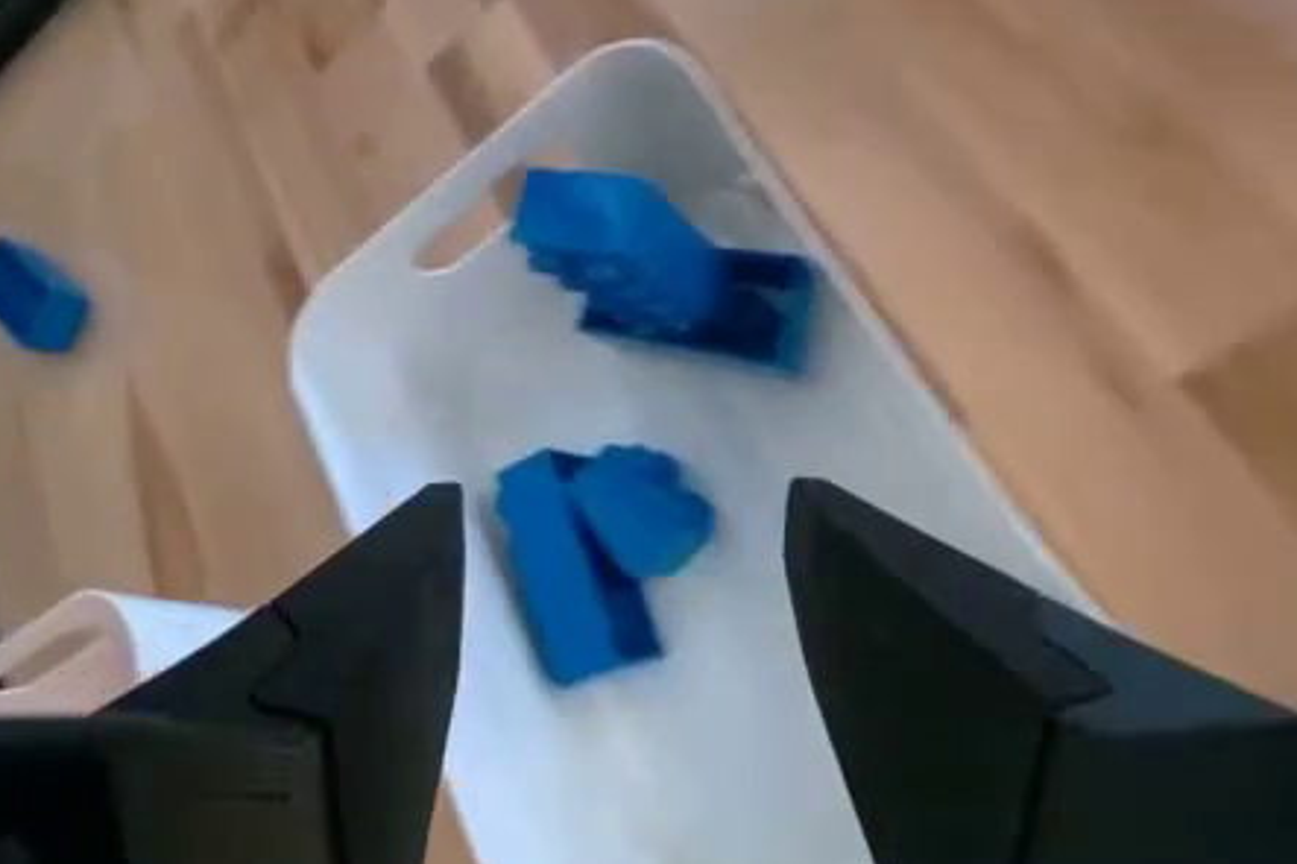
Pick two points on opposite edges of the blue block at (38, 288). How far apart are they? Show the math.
Real size ≈ 3.8 cm
Endpoints: (2, 325), (60, 267)
Size in the image = sqrt((60 - 2)^2 + (325 - 267)^2) = 82 px
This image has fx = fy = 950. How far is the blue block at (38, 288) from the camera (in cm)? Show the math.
Depth = focal length * real size / size in the image = 950 * 3.8 / 82 = 44.0 cm
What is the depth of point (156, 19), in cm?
47.6
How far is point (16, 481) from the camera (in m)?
0.454
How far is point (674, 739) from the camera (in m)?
0.273
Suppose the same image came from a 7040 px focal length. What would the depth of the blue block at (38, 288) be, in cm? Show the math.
Depth = focal length * real size / size in the image = 7040 * 3.8 / 82 = 326.2 cm
